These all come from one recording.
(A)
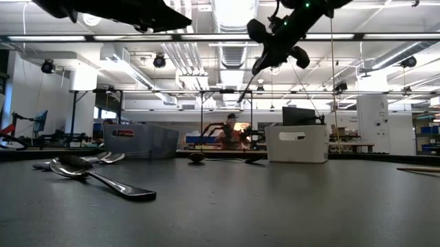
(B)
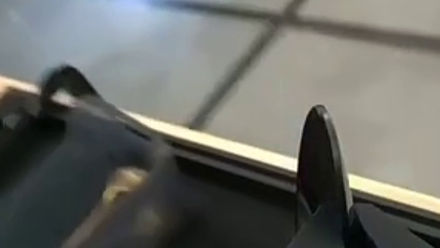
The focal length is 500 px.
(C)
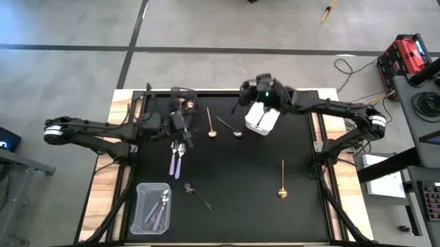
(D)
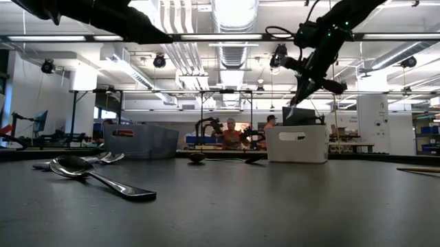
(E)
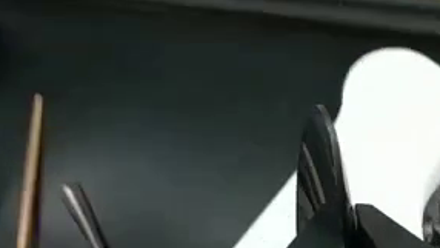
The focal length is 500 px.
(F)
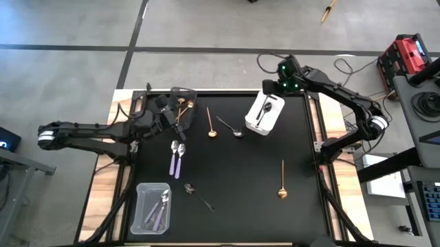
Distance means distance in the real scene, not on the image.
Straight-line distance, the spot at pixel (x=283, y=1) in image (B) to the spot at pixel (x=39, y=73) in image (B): 1.13 metres.
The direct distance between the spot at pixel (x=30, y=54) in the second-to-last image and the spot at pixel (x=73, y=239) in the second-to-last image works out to 0.15 metres.
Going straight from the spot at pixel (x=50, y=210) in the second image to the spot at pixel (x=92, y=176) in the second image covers 0.05 metres.
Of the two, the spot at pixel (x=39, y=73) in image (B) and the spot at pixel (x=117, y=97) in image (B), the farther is the spot at pixel (x=39, y=73) in image (B).
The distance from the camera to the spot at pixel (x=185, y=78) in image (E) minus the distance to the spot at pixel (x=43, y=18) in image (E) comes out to -0.08 metres.
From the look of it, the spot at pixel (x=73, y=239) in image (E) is 0.37 metres from the camera.
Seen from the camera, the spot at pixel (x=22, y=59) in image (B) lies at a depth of 2.54 metres.
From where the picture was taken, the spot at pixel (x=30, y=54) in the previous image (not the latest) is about 0.42 metres away.
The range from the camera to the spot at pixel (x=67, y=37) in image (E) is 0.40 metres.
